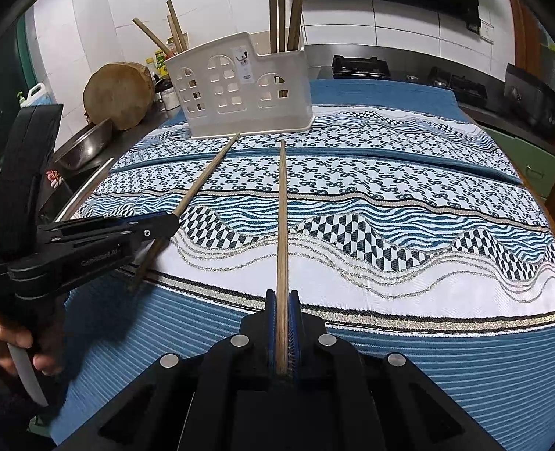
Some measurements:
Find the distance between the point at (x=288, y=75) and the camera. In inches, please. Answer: 8.8 in
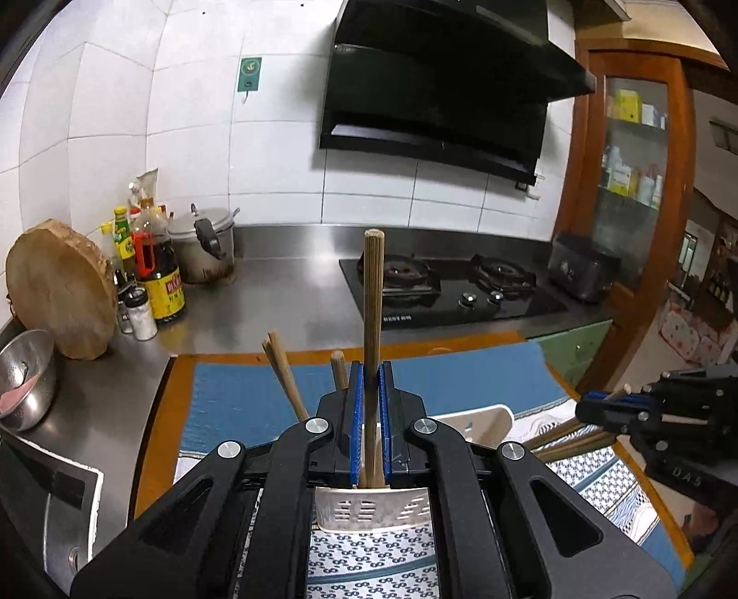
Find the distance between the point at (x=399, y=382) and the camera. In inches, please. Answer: 18.0 in
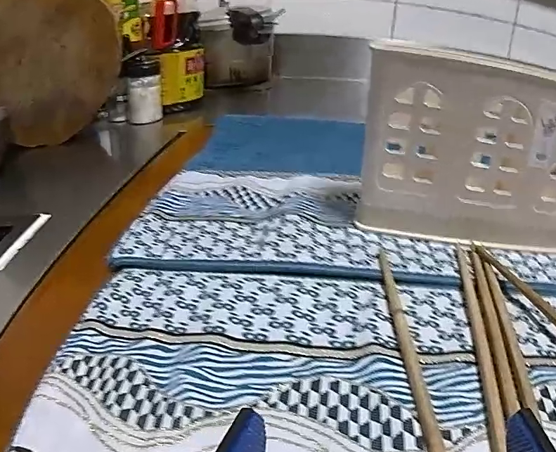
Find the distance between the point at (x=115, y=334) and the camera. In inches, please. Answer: 9.8 in
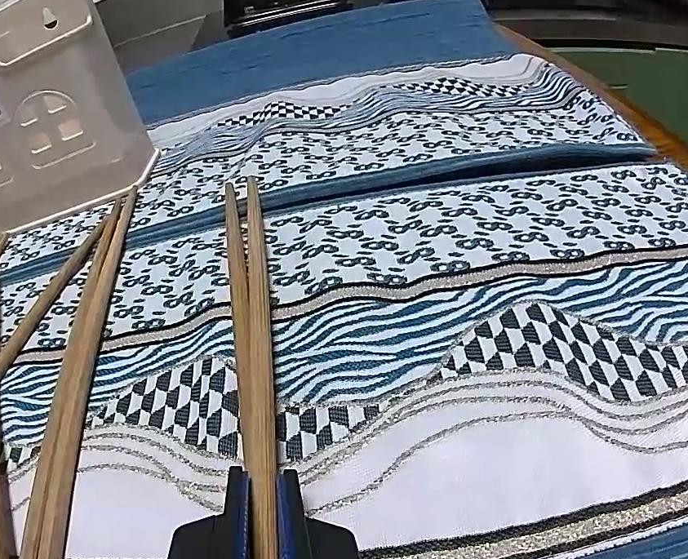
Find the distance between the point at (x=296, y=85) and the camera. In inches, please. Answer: 14.7 in
